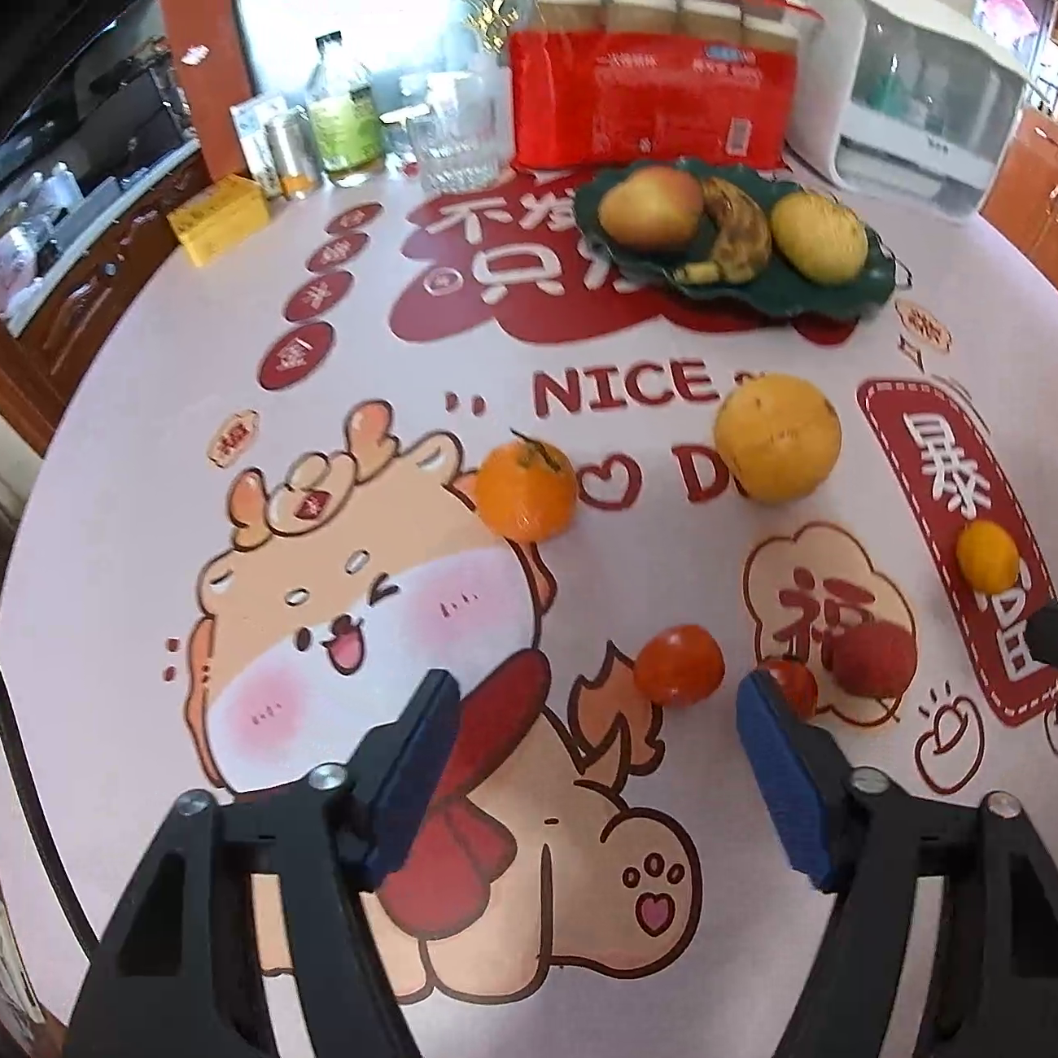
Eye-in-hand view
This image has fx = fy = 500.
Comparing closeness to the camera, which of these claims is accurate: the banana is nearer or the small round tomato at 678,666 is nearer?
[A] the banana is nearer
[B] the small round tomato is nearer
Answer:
[B] the small round tomato is nearer
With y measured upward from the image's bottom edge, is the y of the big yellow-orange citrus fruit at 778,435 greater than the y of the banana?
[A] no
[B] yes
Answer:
[A] no
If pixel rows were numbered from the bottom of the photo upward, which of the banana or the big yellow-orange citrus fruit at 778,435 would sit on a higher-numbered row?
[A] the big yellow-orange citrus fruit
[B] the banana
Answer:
[B] the banana
